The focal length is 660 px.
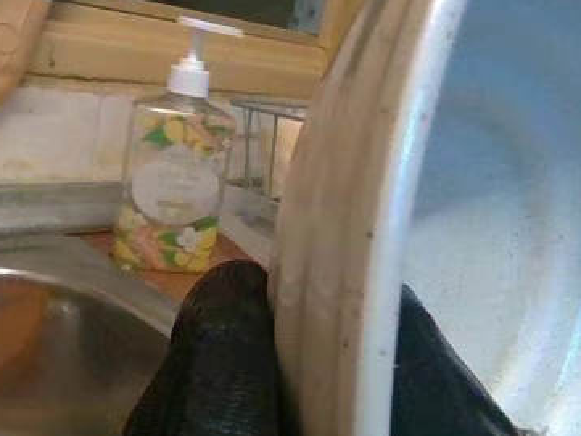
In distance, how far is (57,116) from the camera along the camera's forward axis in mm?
523

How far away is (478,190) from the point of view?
130 mm

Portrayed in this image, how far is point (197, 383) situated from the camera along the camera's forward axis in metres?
0.06

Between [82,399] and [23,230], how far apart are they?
0.14 meters

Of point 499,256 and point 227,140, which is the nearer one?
point 499,256

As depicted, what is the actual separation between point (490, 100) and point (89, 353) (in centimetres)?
36.0

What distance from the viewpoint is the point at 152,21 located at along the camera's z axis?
610 millimetres

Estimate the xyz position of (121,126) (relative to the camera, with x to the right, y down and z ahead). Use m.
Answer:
(-0.151, -0.081, 0.574)

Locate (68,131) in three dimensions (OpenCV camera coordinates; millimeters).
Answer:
(-187, -73, 535)

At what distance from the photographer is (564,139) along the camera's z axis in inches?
5.33

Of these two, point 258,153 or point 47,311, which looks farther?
point 258,153

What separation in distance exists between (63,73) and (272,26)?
329mm

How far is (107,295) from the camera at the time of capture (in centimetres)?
41.9

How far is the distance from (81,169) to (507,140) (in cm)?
48.2

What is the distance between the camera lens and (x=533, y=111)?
0.420ft

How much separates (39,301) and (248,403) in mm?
388

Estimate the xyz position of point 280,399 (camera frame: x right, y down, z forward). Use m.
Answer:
(-0.001, 0.020, 0.070)

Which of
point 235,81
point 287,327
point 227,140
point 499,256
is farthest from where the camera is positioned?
point 235,81

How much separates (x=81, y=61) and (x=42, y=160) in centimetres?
8.8

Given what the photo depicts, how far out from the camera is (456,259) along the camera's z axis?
0.426 feet

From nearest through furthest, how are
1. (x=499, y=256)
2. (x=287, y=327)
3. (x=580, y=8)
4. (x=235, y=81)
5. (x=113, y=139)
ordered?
(x=287, y=327) → (x=580, y=8) → (x=499, y=256) → (x=113, y=139) → (x=235, y=81)

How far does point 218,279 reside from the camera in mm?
84

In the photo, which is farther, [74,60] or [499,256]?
[74,60]
